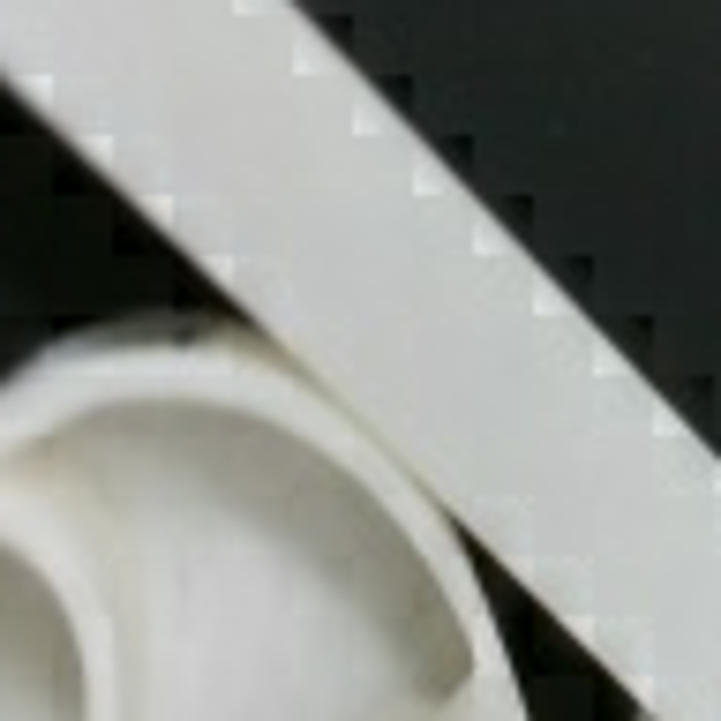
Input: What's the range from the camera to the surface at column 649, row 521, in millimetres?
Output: 147 mm.
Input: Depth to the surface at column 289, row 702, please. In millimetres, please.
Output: 168 mm.
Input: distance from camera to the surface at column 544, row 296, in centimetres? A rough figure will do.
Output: 14 cm.
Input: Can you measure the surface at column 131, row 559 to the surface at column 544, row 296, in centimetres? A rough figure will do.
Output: 6 cm.
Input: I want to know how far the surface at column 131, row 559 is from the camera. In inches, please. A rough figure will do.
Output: 6 in.
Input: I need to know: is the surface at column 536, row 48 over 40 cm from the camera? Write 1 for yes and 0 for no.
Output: 0
